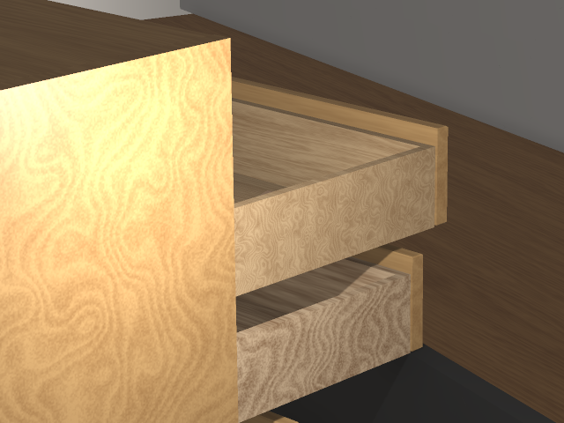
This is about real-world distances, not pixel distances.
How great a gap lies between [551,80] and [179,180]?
3839 millimetres

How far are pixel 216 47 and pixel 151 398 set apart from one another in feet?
0.766

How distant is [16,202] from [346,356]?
1.220 ft

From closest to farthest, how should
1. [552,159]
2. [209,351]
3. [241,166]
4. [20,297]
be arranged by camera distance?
[20,297]
[209,351]
[241,166]
[552,159]

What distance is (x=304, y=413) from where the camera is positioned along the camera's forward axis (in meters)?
1.726

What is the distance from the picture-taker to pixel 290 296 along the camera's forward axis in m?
1.618

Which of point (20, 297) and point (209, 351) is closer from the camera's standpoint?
point (20, 297)

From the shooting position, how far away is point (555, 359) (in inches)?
147.12

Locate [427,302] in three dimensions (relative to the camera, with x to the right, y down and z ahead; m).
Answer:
(0.291, 0.182, 4.037)

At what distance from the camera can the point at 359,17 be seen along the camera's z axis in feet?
19.017

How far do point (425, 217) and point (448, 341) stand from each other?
232.9 centimetres

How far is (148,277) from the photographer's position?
1298 millimetres

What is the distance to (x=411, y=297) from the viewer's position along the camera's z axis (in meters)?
1.533

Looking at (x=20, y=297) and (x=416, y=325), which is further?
(x=416, y=325)

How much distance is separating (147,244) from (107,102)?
4.06 inches

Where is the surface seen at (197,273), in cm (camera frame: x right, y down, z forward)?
(-5.5, 4.1, 132.9)

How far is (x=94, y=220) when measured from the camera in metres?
1.254

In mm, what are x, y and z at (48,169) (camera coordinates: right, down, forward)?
(-141, -25, 1219)

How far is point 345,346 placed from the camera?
149.1cm

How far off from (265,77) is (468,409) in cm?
439.8

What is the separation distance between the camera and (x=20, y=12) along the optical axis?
1.392m

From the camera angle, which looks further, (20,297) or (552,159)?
(552,159)

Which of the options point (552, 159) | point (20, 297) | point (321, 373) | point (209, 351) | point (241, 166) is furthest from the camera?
point (552, 159)
